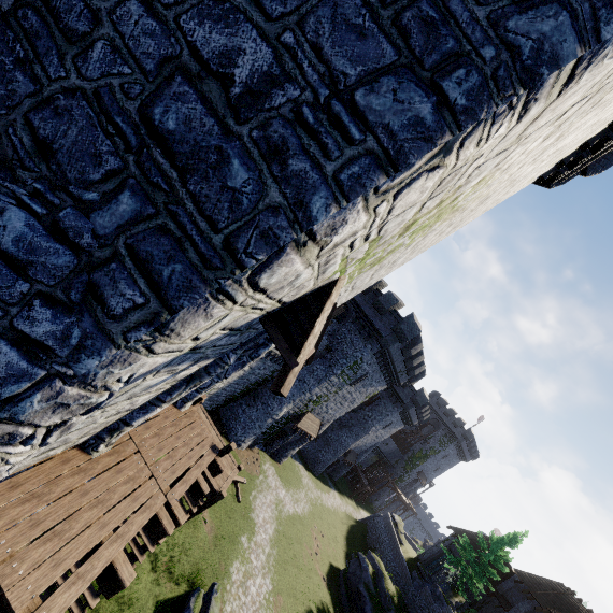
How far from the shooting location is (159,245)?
271 cm

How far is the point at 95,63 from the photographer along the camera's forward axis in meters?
2.88

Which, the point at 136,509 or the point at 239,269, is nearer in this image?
the point at 239,269

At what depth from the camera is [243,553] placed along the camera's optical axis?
19412 millimetres

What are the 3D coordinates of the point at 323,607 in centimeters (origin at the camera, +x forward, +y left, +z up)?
(2418, -124, -2165)

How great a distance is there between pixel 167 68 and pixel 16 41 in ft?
4.22

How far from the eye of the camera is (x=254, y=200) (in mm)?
2694

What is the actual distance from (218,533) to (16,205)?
67.5 feet

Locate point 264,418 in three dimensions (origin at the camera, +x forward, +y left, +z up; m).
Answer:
(26.67, 3.26, -8.78)

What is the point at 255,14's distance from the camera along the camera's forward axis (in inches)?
111

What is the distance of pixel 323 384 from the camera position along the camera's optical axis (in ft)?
89.8

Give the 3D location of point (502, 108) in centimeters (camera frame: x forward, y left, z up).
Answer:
(277, -159, 160)

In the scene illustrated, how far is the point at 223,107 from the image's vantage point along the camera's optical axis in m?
2.78

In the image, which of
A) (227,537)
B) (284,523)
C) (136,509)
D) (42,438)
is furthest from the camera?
(284,523)

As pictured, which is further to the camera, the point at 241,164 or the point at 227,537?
the point at 227,537

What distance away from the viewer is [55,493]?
4.77 metres

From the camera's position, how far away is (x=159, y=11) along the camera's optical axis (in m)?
2.88

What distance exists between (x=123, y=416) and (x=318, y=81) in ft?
18.0

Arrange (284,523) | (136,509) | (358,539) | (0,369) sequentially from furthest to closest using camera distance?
(358,539) → (284,523) → (136,509) → (0,369)

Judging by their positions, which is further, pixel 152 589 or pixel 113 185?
pixel 152 589

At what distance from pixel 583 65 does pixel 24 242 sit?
4.64 m

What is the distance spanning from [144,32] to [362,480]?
187 feet

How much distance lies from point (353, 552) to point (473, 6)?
146ft
